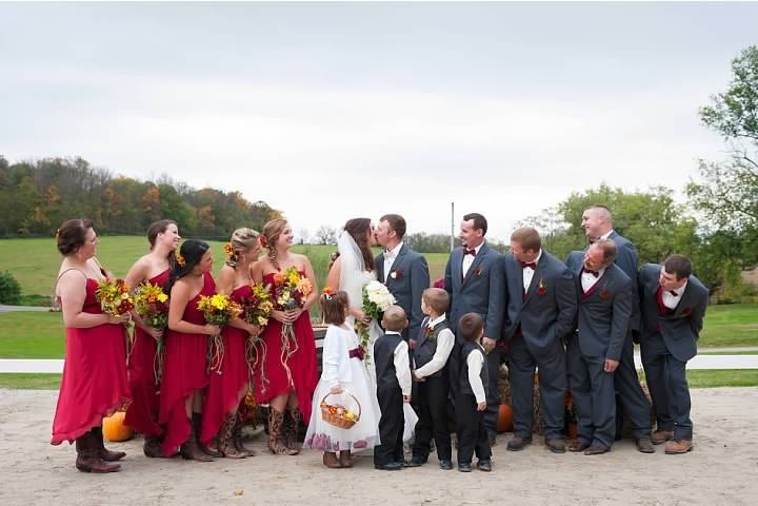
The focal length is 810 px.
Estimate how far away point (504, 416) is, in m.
9.34
